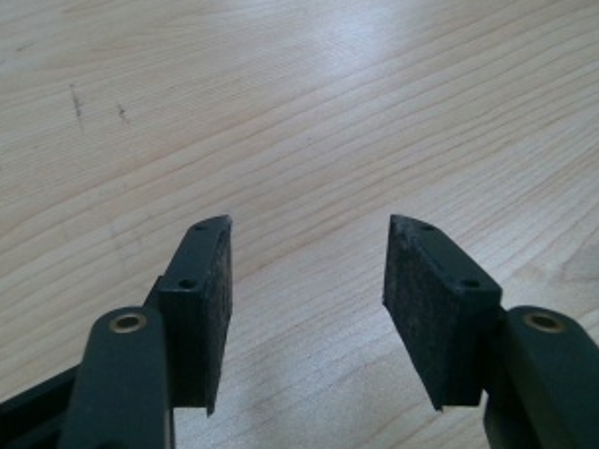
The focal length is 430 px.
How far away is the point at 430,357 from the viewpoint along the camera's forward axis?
8.4 cm

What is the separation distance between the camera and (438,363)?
8.0 centimetres

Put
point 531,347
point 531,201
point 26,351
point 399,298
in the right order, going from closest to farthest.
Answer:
point 531,347 → point 399,298 → point 26,351 → point 531,201

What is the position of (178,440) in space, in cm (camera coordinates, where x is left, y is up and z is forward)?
(3.6, -6.5, 12.5)

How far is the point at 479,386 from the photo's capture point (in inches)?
3.09

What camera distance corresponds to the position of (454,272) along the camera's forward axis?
0.079 meters

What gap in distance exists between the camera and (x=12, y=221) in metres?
0.173

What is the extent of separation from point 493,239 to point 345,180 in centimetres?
6.0

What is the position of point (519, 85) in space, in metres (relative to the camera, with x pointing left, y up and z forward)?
(-0.103, 0.065, 0.209)

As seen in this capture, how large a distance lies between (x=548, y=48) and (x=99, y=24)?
9.94 inches

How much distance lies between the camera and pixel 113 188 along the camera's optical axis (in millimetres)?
182

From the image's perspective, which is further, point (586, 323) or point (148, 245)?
point (148, 245)

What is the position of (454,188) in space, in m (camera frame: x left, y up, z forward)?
(-0.062, 0.015, 0.177)

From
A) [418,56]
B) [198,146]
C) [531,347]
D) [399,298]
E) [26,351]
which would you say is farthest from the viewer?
[418,56]

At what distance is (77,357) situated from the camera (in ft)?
0.459

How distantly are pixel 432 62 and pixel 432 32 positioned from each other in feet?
0.084

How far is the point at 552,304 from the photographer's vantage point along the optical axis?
0.485 feet

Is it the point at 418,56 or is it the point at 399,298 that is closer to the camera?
the point at 399,298

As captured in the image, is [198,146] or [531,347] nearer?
[531,347]

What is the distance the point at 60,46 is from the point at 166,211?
0.498ft

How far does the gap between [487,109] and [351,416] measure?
148 millimetres

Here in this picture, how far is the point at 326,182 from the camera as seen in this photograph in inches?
7.08
